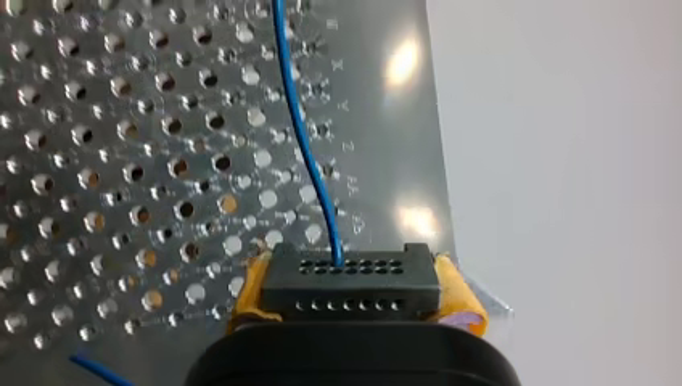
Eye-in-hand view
the black connector at (x=351, y=277) depth (from camera): 0.11 m
pixel (x=565, y=79) or the perforated table at (x=121, y=161) in front: The perforated table at (x=121, y=161)
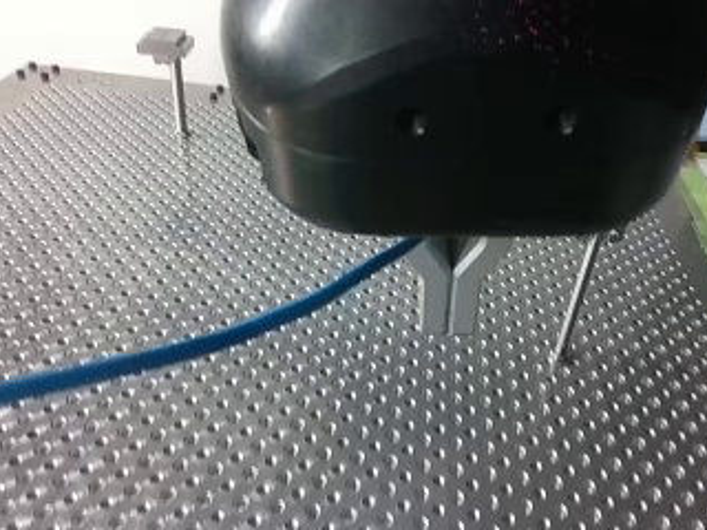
pixel (x=615, y=376) depth (from camera): 0.48 m
pixel (x=493, y=414) or pixel (x=144, y=232) in front: Pixel (x=493, y=414)
